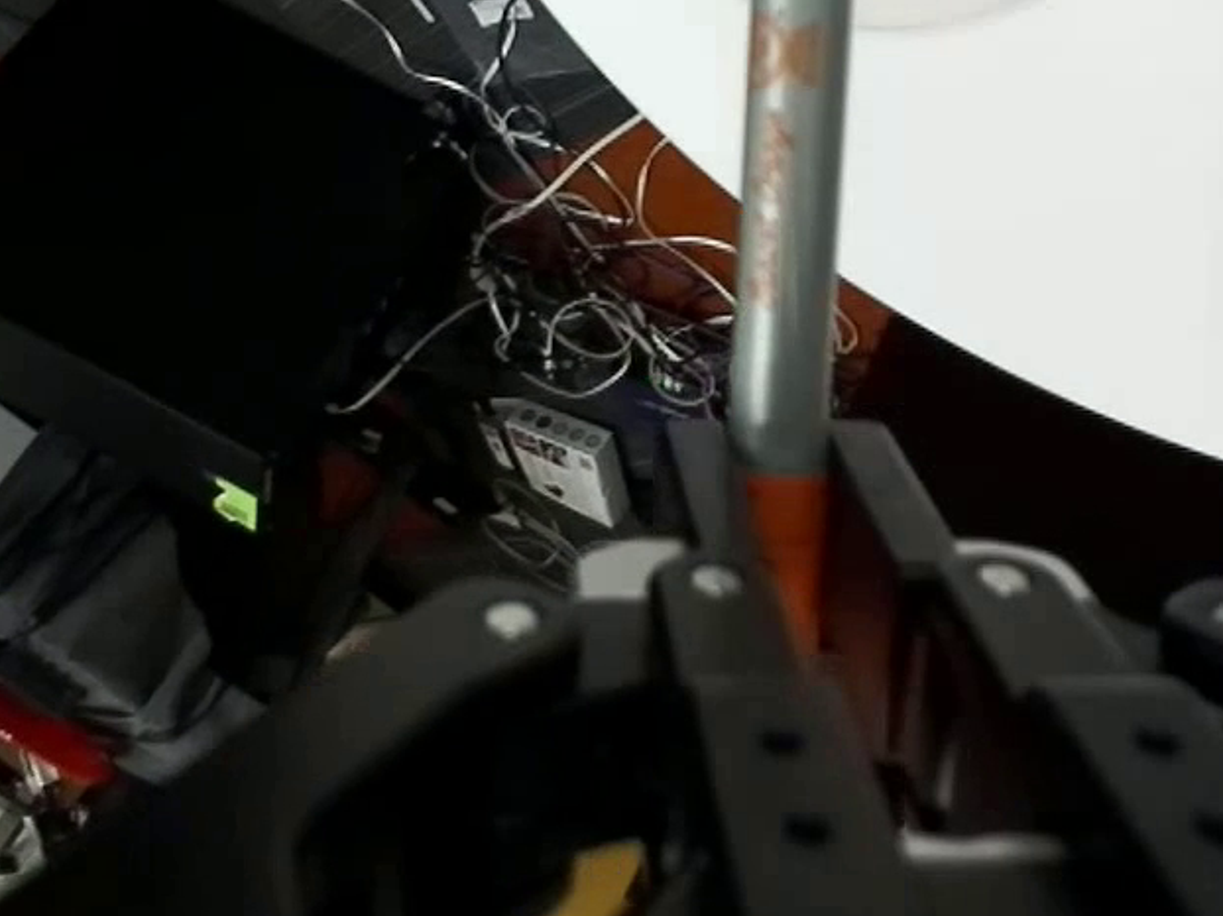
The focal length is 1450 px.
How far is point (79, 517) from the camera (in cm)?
191.4
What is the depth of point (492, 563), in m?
3.60
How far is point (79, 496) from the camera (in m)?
1.93
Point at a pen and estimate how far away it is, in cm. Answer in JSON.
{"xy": [799, 122], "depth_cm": 15.8}
